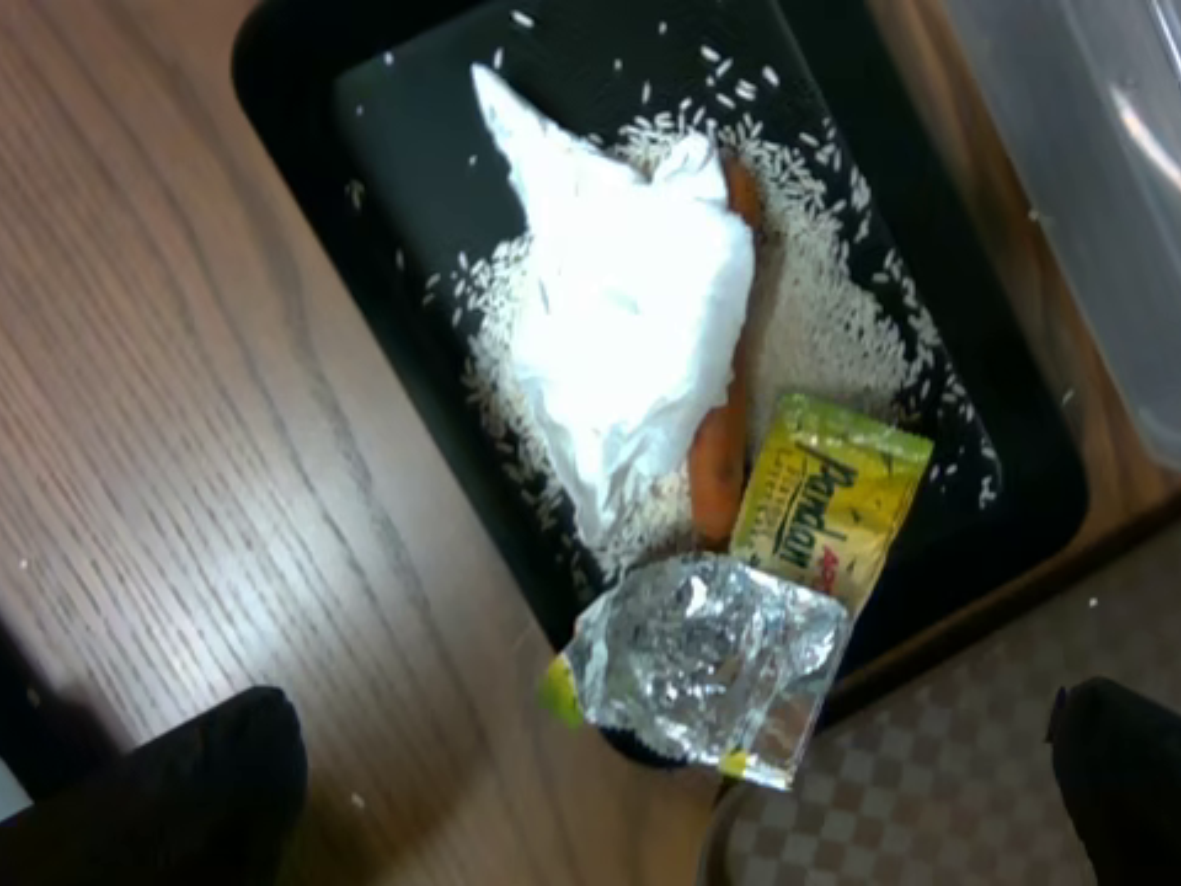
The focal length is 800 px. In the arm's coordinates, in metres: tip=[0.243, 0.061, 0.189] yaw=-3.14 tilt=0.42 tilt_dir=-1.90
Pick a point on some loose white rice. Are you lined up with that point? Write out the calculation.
Loose white rice: pixel (827, 321)
Going straight down, the gripper lands at: (595, 510)
Offset right in the picture ≈ 0.085 m
Offset up in the picture ≈ 0.067 m
Picture right, in the arm's axes = (cos(yaw), sin(yaw)) = (cos(-3.14), sin(-3.14)) = (-1.000, -0.002)
Picture up, in the arm's axes = (-sin(yaw), cos(yaw)) = (0.002, -1.000)
Move = offset right * picture right + offset up * picture up = 0.085 * (-1.000, -0.002) + 0.067 * (0.002, -1.000) = (-0.085, -0.067) m
Goal = tip + move = (0.243, 0.061) + (-0.085, -0.067) = (0.158, -0.006) m
Length of the move = sqrt((-0.085)^2 + (-0.067)^2) = 0.108 m
Lined up (within 0.02 m)? 0.108 >= 0.02, so no
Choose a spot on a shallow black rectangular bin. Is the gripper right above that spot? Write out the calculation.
Shallow black rectangular bin: pixel (348, 168)
Going straight down, the gripper lands at: (595, 510)
Offset right in the picture ≈ -0.084 m
Offset up in the picture ≈ 0.116 m
Picture right, in the arm's axes = (cos(yaw), sin(yaw)) = (cos(-3.14), sin(-3.14)) = (-1.000, -0.002)
Picture up, in the arm's axes = (-sin(yaw), cos(yaw)) = (0.002, -1.000)
Move = offset right * picture right + offset up * picture up = -0.084 * (-1.000, -0.002) + 0.116 * (0.002, -1.000) = (0.084, -0.116) m
Goal = tip + move = (0.243, 0.061) + (0.084, -0.116) = (0.327, -0.055) m
Length of the move = sqrt(0.084^2 + (-0.116)^2) = 0.143 m
Lined up (within 0.02 m)? 0.143 >= 0.02, so no
